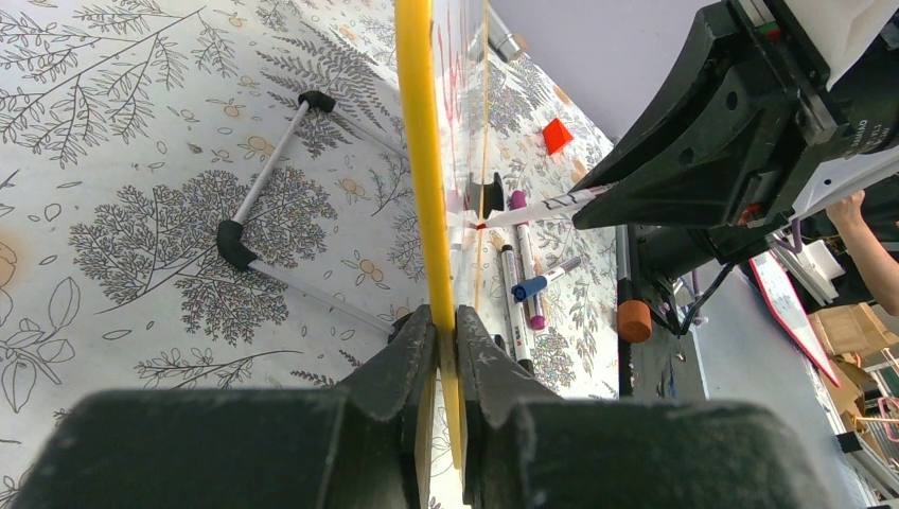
Question: Estimate how far from the lens the marker near (529, 286) is.
Answer: The estimated depth of the marker near (529, 286) from the camera is 33.5 cm.

Question: Sideways adjustment for the marker near (529, 286)?
Answer: Seen from the wrist camera, the marker near (529, 286) is offset from the fingertips by 5.9 cm to the right.

